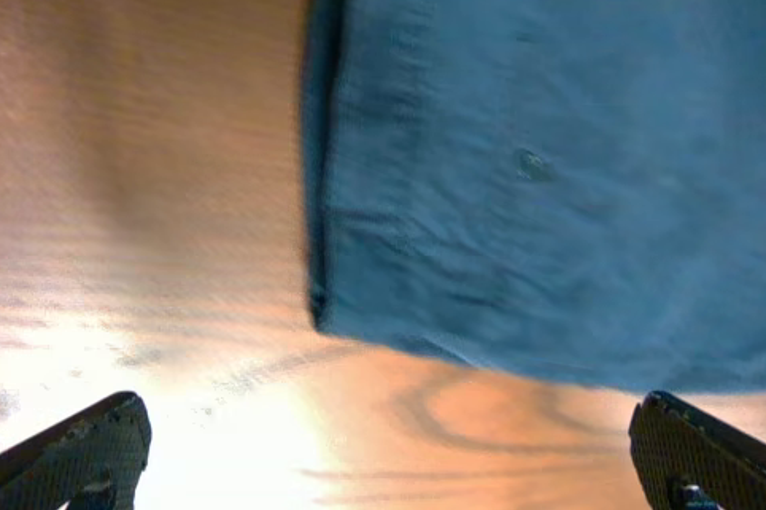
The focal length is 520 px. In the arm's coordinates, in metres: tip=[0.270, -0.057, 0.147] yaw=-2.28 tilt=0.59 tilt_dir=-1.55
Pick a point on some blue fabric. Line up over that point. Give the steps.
Blue fabric: at (596, 116)
Where the gripper would land: (237, 285)
Offset right in the image ≈ 0.215 m
Offset up in the image ≈ 0.092 m
Image right, in the arm's axes = (cos(yaw), sin(yaw)) = (cos(-2.28), sin(-2.28)) = (-0.651, -0.759)
Image up, in the arm's axes = (-sin(yaw), cos(yaw)) = (0.759, -0.651)
Move = offset right × image right + offset up × image up = 0.215 × (-0.651, -0.759) + 0.092 × (0.759, -0.651) = (-0.070, -0.223) m
Goal = tip + move = (0.270, -0.057) + (-0.070, -0.223) = (0.200, -0.280) m
Length of the move = √((-0.070)² + (-0.223)²) = 0.234 m
Lined up to begin with (within 0.02 m)? 0.234 ≥ 0.02, so no
